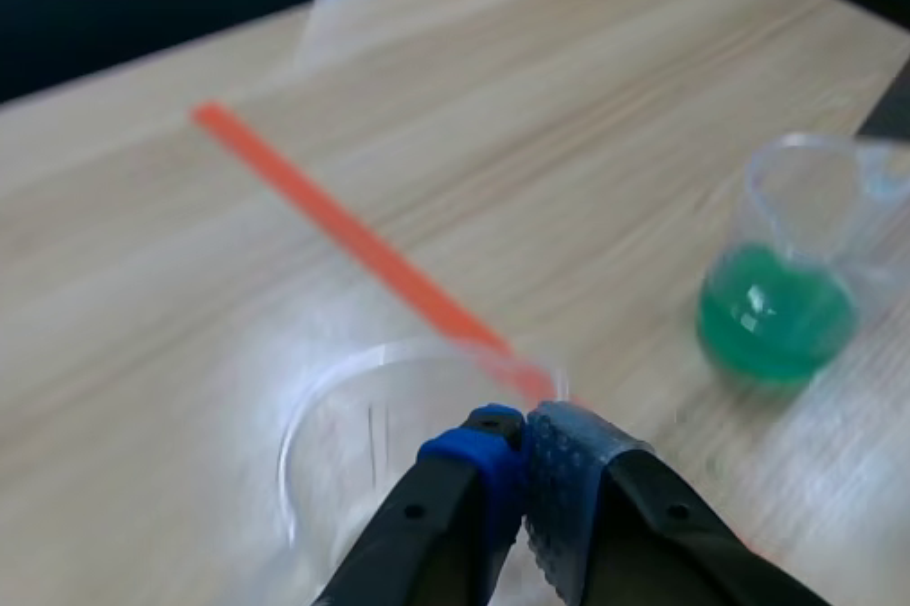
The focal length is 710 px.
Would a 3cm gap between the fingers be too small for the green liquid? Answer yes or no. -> Yes.
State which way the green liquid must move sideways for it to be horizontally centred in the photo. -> Left.
